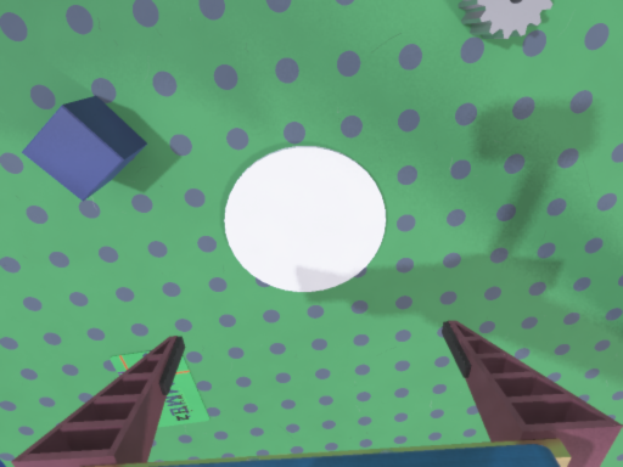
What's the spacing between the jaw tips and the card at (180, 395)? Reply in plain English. Straight-line range from the fingertips to the card at (180, 395): 20.4 cm.
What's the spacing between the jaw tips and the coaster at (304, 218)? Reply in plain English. Straight-line range from the fingertips to the coaster at (304, 218): 9.0 cm.
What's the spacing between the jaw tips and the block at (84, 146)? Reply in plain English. Straight-line range from the fingertips to the block at (84, 146): 13.6 cm.
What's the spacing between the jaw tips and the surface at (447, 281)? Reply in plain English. Straight-line range from the fingertips to the surface at (447, 281): 14.2 cm.
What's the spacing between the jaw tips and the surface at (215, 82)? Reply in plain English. Straight-line range from the fingertips to the surface at (215, 82): 13.7 cm.
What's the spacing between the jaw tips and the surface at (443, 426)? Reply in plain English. Straight-line range from the fingertips to the surface at (443, 426): 25.4 cm.
